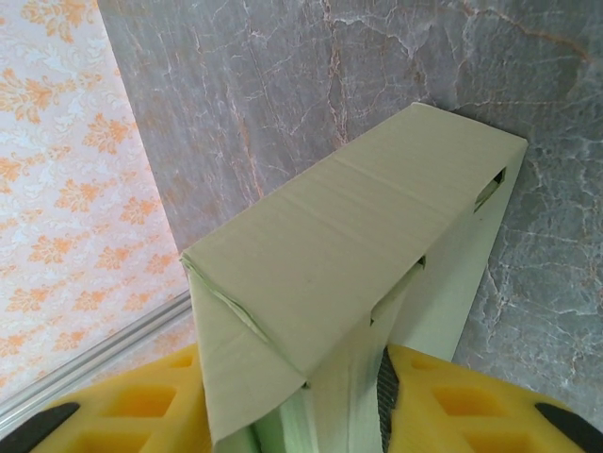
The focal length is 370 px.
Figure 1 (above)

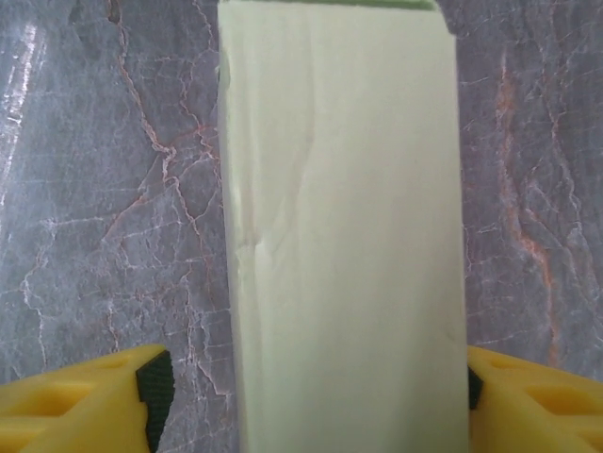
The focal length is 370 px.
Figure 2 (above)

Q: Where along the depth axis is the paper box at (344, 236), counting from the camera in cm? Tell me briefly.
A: Roughly 6.3 centimeters from the viewpoint.
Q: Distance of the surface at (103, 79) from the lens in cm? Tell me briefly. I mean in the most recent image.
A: Roughly 14.6 centimeters.
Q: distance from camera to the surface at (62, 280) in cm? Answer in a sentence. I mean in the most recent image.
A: The depth is 14.5 centimeters.
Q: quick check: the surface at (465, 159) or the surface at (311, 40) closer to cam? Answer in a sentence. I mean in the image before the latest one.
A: It looks like the surface at (465, 159) is nearer.
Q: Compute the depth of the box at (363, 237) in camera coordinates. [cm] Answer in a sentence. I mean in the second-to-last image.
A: Its depth is about 8.8 centimeters.
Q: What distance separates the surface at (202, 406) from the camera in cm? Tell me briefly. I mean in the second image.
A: Roughly 15.8 centimeters from the viewpoint.
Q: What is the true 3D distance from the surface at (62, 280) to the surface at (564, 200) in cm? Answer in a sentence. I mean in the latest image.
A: I'd say 24.1 centimeters.
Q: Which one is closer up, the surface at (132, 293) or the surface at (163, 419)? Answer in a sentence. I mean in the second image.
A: The surface at (163, 419) is in front.
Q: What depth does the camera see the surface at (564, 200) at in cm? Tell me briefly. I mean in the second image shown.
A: 19.2 centimeters or so.
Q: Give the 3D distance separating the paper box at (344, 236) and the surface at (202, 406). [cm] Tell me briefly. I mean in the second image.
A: Roughly 13.2 centimeters in a straight line.
